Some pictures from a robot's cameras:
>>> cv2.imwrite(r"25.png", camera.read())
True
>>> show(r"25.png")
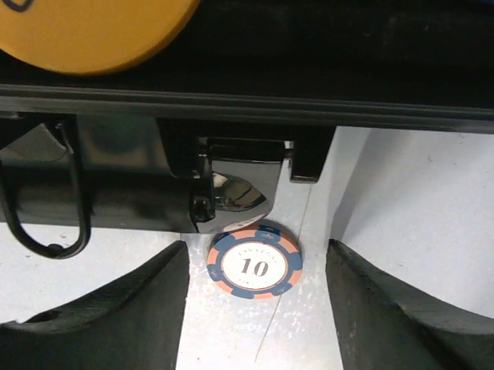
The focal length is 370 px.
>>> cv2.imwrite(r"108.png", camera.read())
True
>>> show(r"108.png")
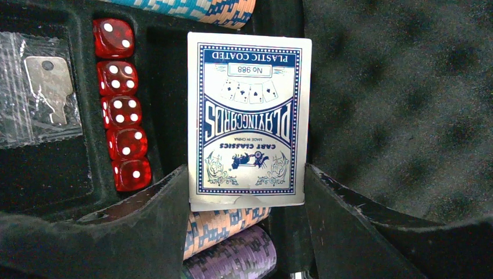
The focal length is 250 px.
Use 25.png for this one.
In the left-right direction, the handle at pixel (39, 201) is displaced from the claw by 6.7 cm to the left.
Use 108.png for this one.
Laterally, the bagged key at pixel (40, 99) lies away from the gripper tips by 10.3 cm to the left.
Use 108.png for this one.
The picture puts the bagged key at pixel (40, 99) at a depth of 12.3 cm.
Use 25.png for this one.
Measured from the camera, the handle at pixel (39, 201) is 11.3 cm away.
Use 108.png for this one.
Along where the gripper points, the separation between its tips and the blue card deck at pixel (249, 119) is 1.1 cm.
